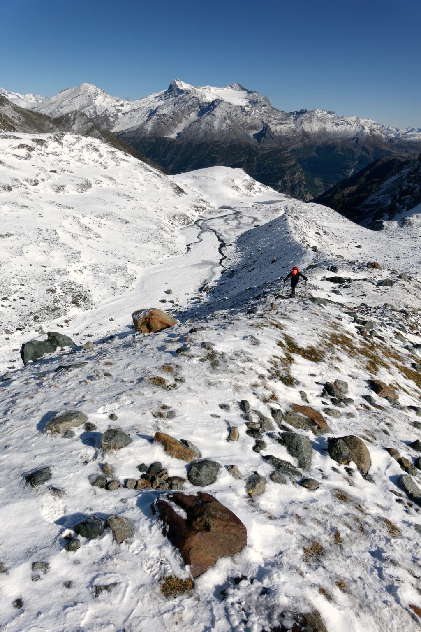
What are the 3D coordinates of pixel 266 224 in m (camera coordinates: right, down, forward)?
(10.20, -16.55, 55.97)

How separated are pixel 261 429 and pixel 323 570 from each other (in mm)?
3393

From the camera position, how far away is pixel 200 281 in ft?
127

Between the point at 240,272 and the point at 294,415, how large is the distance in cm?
3062

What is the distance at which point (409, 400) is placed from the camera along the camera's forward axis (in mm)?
11703

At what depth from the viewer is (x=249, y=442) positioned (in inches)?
316

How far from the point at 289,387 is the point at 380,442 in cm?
304

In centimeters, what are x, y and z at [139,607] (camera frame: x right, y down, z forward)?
(-102, 421, 445)

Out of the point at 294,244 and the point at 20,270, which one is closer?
the point at 20,270

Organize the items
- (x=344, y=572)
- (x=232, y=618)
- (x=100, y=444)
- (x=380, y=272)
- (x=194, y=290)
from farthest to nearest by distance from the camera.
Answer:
(x=194, y=290), (x=380, y=272), (x=100, y=444), (x=344, y=572), (x=232, y=618)

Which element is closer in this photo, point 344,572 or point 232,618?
point 232,618

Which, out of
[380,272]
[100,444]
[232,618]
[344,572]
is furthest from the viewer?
[380,272]

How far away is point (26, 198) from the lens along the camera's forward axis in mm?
51750

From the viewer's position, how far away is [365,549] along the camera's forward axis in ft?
19.9

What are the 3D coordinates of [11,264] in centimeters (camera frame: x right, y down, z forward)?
(-2181, -566, 3378)

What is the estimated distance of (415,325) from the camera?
1991 centimetres

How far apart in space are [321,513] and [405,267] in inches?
1491

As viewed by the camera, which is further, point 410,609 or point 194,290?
point 194,290

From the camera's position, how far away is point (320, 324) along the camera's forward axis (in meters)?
15.9

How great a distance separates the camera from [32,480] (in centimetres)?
611

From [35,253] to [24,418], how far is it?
34.5m

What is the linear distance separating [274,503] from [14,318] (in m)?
27.8

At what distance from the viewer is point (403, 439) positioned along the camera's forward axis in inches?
375
